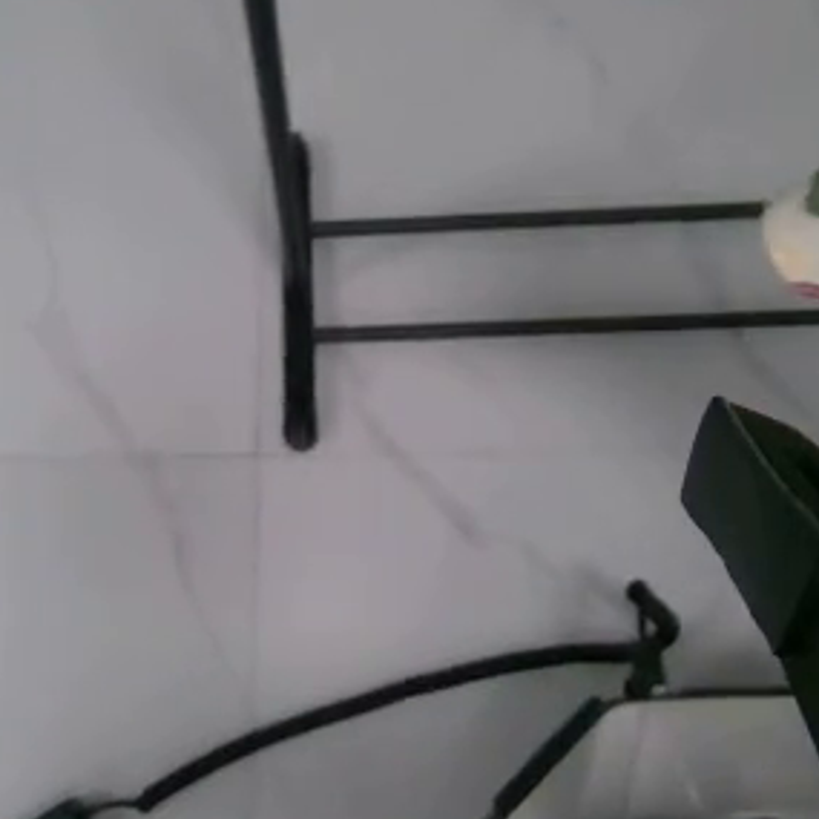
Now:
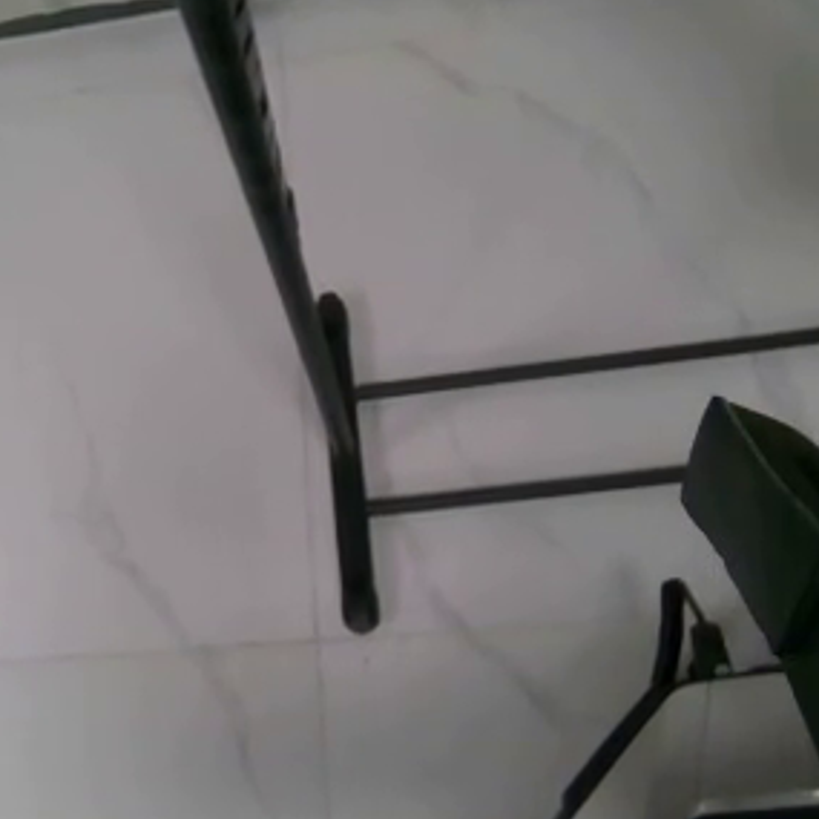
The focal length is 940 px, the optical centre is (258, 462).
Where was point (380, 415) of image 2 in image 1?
[335, 251]
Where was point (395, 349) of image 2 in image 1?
[354, 189]
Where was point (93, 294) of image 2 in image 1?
[65, 119]
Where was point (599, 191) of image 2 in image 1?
[559, 62]
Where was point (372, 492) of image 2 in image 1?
[320, 321]
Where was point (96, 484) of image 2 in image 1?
[54, 298]
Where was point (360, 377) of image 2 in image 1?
[318, 215]
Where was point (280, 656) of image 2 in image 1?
[221, 467]
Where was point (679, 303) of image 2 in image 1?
[623, 171]
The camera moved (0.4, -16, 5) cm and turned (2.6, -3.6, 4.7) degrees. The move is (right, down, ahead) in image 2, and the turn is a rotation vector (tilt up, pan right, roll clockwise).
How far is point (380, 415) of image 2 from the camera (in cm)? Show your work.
Match in image 1: (335, 251)
Lens distortion: small
Corrected for the turn = (335, 251) rotated by (-2.6, 3.6, -4.7) degrees = (378, 286)
Parallax in y = 286 - 415 = -129 px
Pixels from centre = 286 - 462 = -176 px
Depth = (focal length · move down - pixels from centre · move ahead) / parallax = (940 · (-16) - (-176) · 5) / (-129) = (-15040 - (-880)) / (-129) = -14160 / (-129) = 109.8 cm
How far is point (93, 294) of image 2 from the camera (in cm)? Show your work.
Match in image 1: (65, 119)
Lens distortion: small
Corrected for the turn = (65, 119) rotated by (-2.6, 3.6, -4.7) degrees = (103, 184)
Parallax in y = 184 - 294 = -110 px
Pixels from centre = 184 - 462 = -278 px
Depth = (focal length · move down - pixels from centre · move ahead) / parallax = (940 · (-16) - (-278) · 5) / (-110) = (-15040 - (-1390)) / (-110) = -13650 / (-110) = 124.1 cm
